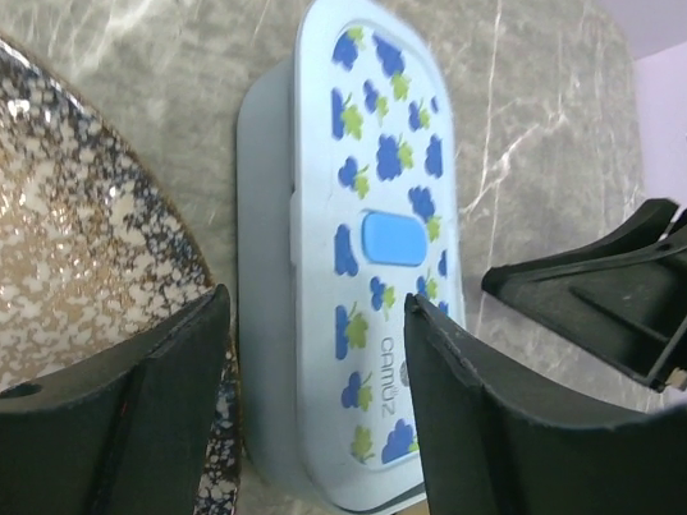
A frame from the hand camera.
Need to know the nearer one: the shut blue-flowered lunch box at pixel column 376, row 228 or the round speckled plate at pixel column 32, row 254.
The round speckled plate.
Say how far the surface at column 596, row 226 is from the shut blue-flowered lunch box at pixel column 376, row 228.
Approximately 39.6 cm.
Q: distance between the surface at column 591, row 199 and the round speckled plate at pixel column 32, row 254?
Approximately 49.2 cm.
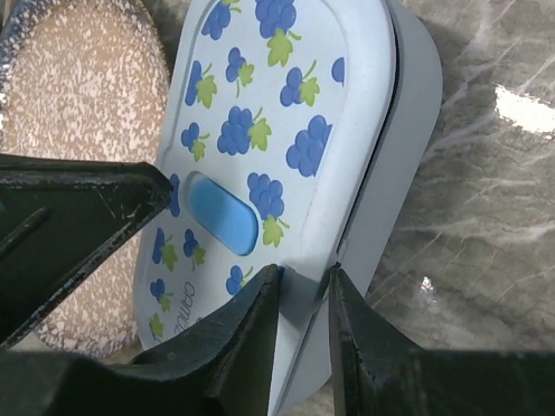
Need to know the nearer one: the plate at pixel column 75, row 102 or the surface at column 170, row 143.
The surface at column 170, row 143.
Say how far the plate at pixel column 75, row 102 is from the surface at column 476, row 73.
Approximately 27.8 cm.
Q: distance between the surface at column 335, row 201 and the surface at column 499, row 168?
Approximately 6.8 cm.
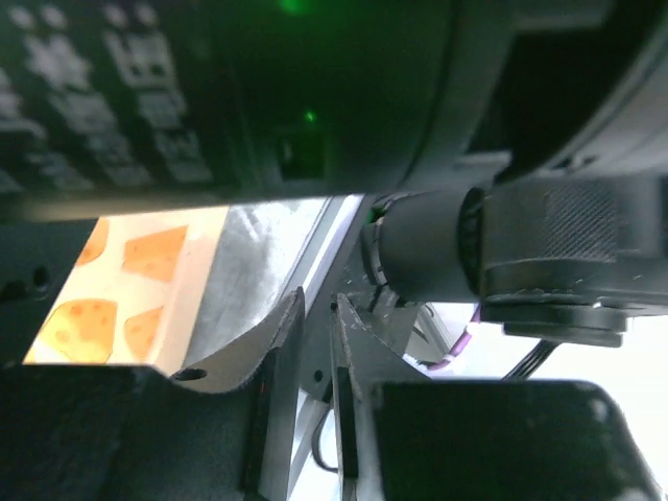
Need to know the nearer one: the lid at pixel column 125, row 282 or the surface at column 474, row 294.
The lid at pixel column 125, row 282.
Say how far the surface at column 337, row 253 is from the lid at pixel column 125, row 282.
Approximately 11.0 cm.
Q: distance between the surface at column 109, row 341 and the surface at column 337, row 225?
Approximately 12.8 cm.
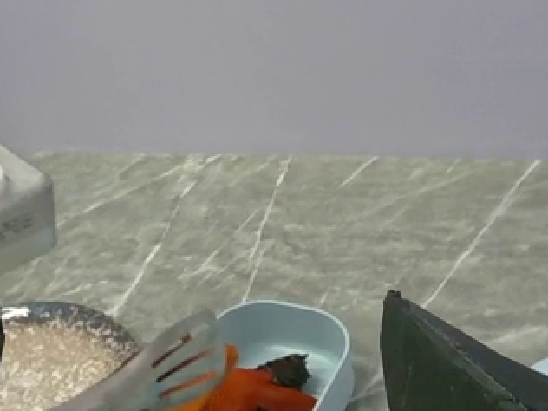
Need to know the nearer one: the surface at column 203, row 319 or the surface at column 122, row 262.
The surface at column 203, row 319.
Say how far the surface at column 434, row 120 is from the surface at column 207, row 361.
Approximately 40.3 cm.
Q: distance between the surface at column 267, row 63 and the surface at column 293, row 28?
Approximately 4.8 cm.
